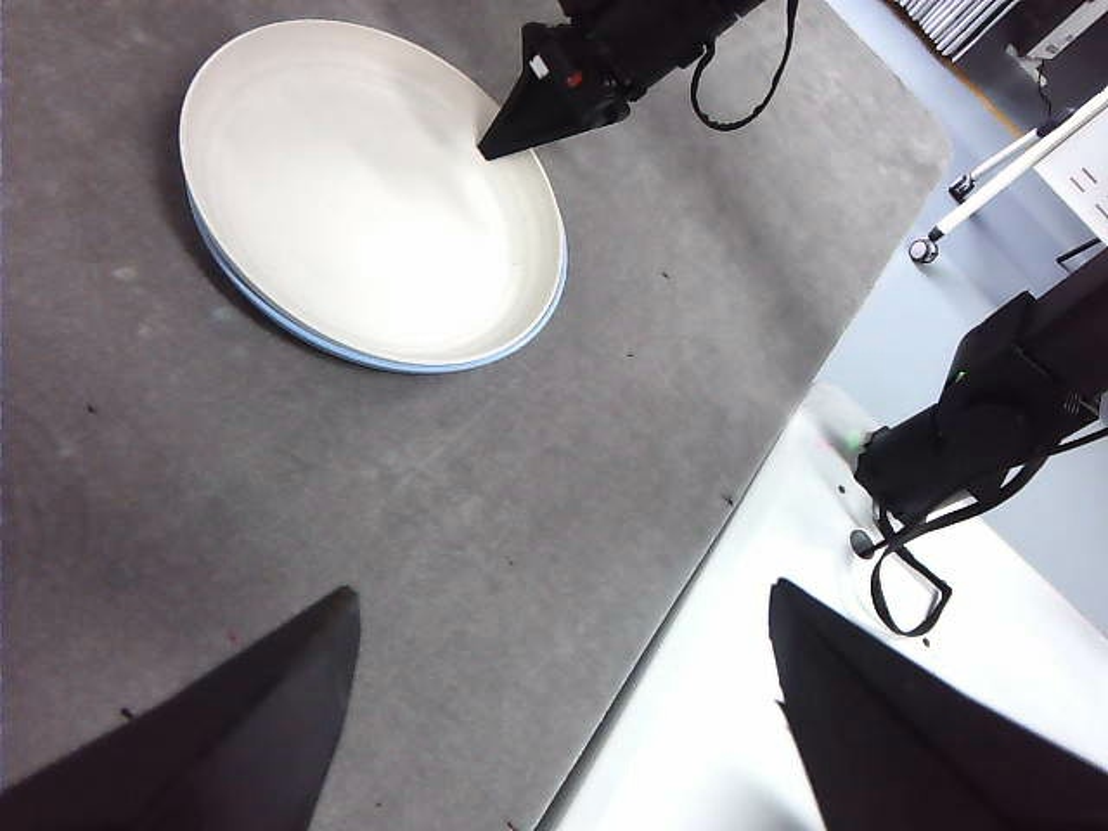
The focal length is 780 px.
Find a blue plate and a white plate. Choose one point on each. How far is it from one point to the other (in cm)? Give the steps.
Blue plate: at (234, 267), depth ≈ 35.5 cm
White plate: at (366, 182), depth ≈ 43.7 cm
Offset in the image plane ≈ 7.3 cm
Depth offset = 43.7 − 35.5 = 8.2 cm
Total distance = √(offset in the image plane² + depth offset²) = √(7.3² + 8.2²) = 11.0 cm
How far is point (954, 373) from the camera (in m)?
0.457
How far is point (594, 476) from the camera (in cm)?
42.8
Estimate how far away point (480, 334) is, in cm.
42.6
